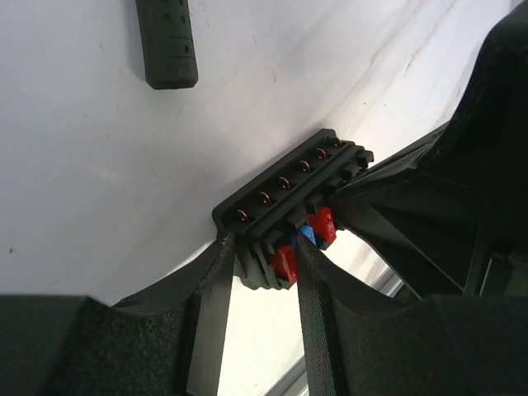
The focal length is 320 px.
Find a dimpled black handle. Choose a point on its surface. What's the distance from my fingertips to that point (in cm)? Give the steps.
Where the fingertips would meet: at (250, 238), depth: about 15.0 cm
Dimpled black handle: at (169, 57), depth: about 11.2 cm
Ahead = object depth - fingertip depth = 11.2 - 15.0 = -3.8 cm
Right of the fingertips: about -2.7 cm
Down from the fingertips: about -6.8 cm
Total distance = sqrt(ahead^2 + right^2 + down^2) = sqrt((-3.8)^2 + (-2.7)^2 + (-6.8)^2) = 8.2 cm
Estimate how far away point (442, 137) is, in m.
0.083
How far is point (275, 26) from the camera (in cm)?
15.9
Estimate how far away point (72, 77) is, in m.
0.105
